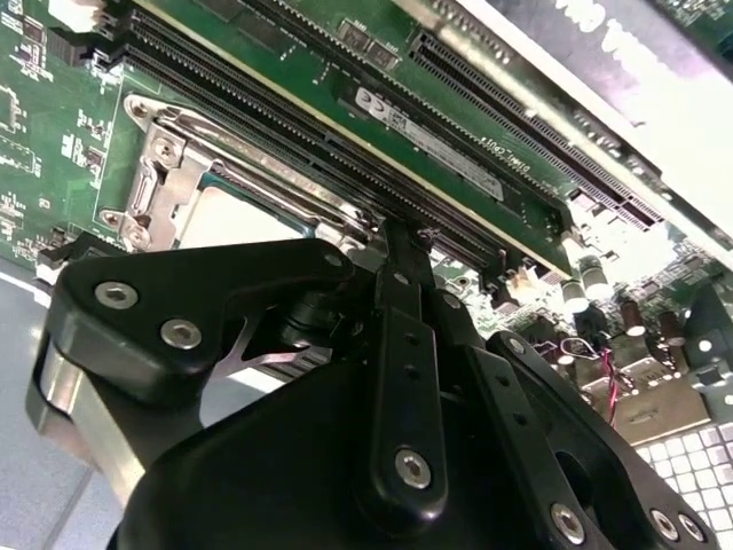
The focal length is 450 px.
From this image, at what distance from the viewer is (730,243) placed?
65 millimetres

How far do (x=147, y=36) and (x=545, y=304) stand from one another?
0.160m

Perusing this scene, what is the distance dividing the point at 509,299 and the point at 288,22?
0.106 meters

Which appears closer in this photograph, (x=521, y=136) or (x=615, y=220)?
(x=521, y=136)

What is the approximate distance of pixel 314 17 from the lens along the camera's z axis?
0.115 metres

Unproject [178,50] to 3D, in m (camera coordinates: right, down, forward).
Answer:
(-0.051, -0.060, 0.122)

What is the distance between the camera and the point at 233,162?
0.146 meters

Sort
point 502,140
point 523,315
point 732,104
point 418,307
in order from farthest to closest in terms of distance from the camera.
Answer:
point 523,315
point 502,140
point 418,307
point 732,104

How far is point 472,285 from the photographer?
176mm

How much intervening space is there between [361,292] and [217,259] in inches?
1.49

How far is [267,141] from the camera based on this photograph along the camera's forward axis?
0.138 metres

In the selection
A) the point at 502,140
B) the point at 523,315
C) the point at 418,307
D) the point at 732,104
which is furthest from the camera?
the point at 523,315

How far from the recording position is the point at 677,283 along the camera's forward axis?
0.160 meters

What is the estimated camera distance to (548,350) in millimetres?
180

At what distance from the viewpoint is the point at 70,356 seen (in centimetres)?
6.9

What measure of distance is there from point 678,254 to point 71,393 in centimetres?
17.4

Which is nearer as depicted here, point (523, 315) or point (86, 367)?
point (86, 367)

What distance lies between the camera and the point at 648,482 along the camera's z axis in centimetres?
8.4

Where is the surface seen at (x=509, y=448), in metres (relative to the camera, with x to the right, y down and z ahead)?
(0.024, 0.029, 0.074)

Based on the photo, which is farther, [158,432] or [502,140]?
[502,140]

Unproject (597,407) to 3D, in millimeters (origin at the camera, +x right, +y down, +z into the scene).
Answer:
(97, 56, 188)

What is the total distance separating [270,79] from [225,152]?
0.055m

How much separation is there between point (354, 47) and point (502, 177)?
55 mm
